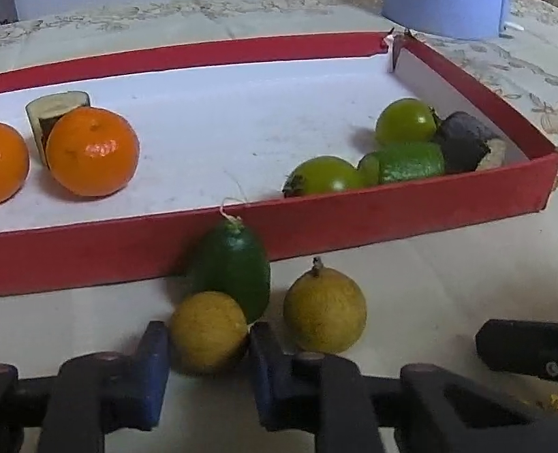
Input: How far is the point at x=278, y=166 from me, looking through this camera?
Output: roughly 10.7 inches
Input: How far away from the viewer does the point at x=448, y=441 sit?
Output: roughly 2.8 inches
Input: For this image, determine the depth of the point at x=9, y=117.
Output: roughly 12.0 inches
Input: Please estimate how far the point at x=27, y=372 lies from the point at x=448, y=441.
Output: roughly 5.6 inches
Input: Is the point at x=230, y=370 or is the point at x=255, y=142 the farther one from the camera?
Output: the point at x=255, y=142
